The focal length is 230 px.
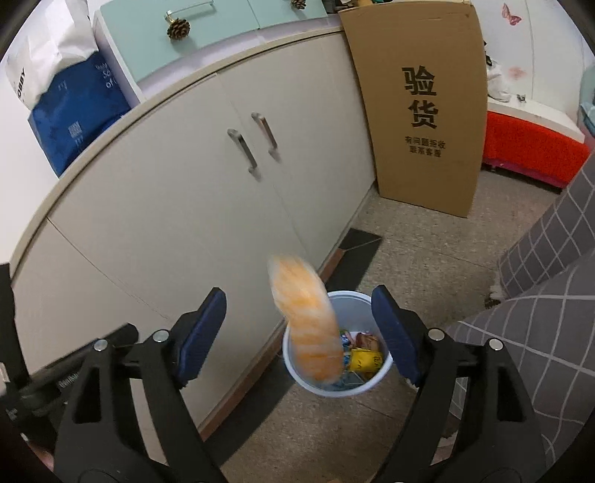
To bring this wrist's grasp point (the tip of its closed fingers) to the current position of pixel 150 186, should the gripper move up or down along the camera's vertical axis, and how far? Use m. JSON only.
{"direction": "up", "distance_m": 0.105}

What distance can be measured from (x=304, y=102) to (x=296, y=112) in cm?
4.2

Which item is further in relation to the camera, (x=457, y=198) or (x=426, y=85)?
(x=457, y=198)

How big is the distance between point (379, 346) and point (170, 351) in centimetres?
63.9

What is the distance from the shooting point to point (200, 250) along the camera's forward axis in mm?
416

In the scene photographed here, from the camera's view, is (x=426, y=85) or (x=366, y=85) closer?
(x=426, y=85)

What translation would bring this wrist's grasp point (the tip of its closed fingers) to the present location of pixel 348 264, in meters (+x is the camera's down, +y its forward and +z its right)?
(0.096, 0.725, 0.188)

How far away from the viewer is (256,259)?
547 mm

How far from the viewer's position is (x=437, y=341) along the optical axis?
66 mm

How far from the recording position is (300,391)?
0.590 meters

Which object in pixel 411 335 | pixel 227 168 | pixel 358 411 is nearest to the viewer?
pixel 411 335

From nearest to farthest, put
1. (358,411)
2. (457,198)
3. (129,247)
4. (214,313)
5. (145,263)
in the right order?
(214,313)
(129,247)
(145,263)
(358,411)
(457,198)

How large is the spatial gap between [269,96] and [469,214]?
895mm

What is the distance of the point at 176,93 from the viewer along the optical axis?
291mm

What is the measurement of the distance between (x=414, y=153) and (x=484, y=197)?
1.500 feet

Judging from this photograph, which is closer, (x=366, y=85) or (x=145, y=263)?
(x=145, y=263)

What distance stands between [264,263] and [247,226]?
12.3 centimetres

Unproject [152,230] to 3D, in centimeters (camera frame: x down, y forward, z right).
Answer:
(0.1, 32.7, -24.4)

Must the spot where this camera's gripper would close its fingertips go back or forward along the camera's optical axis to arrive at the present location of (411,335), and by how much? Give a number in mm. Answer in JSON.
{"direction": "back", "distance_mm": 57}

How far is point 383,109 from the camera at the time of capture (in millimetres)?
687

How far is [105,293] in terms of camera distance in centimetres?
27.0

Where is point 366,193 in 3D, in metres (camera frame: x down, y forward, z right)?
(-0.163, 0.998, 0.308)

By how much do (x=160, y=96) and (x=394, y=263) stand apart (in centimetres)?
84.1

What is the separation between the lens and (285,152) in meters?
0.526

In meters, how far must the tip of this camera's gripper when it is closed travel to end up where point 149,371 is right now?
0.092

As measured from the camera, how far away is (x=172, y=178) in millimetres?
335

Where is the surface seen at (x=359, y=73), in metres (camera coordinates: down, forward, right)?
(-0.528, 0.623, 0.206)
